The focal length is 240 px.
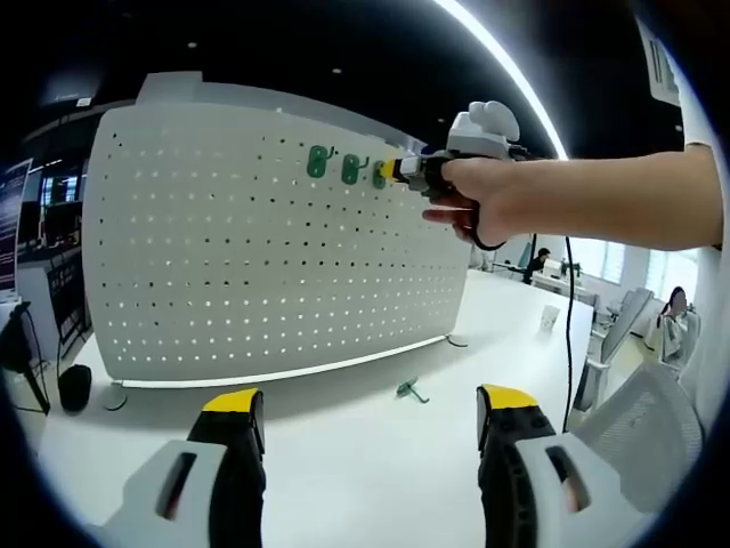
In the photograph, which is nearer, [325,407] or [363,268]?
[325,407]

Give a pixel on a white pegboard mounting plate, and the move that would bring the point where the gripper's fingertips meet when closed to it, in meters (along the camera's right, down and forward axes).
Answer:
(262,251), offset (-0.127, -0.084, 0.154)

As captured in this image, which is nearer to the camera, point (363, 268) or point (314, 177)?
point (314, 177)

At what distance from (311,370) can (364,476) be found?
0.673 ft

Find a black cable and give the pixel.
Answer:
[568,343]

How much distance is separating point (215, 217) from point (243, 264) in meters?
0.07

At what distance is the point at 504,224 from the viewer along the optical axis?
167 millimetres

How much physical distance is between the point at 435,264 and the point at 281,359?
330mm

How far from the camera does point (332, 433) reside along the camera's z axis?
0.809 feet

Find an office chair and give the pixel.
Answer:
(639, 422)

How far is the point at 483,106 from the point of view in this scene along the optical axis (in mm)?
181

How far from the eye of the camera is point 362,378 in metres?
0.37

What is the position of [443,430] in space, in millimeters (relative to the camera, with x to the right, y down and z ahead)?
(100, 202, 265)

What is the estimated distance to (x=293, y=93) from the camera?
2198 millimetres

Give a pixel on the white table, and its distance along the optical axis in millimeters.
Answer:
(365, 457), 217 millimeters

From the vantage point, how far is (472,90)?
6.396 ft

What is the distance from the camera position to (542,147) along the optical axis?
266.7cm

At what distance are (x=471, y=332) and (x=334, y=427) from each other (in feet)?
1.61

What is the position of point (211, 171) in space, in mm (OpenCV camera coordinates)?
(-179, -122, 214)

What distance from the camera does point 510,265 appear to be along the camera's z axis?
6.403ft

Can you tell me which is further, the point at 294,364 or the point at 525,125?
the point at 525,125
